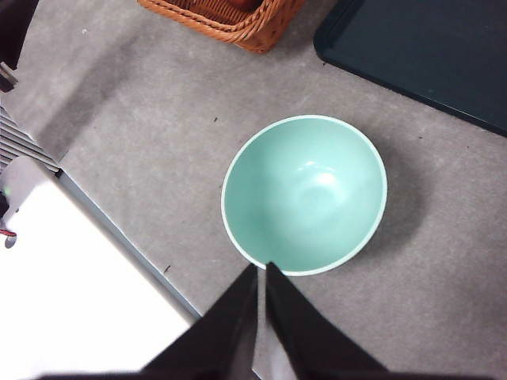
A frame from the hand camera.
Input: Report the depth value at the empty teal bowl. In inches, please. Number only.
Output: 12
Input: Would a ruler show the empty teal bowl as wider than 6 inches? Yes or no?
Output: No
